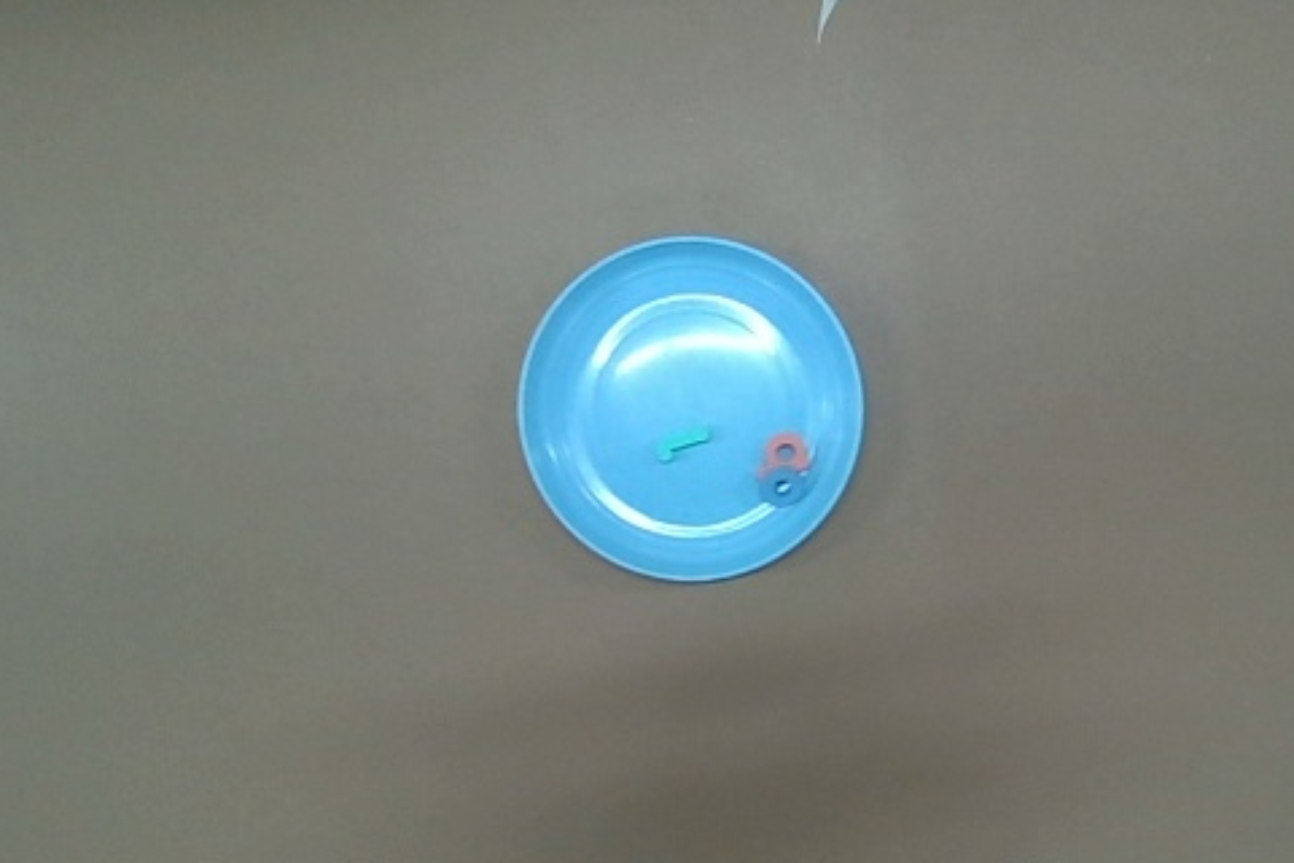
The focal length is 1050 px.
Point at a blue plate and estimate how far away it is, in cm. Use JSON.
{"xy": [690, 380], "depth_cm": 61.7}
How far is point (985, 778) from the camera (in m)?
0.65
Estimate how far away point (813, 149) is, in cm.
61.3
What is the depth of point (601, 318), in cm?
60.6
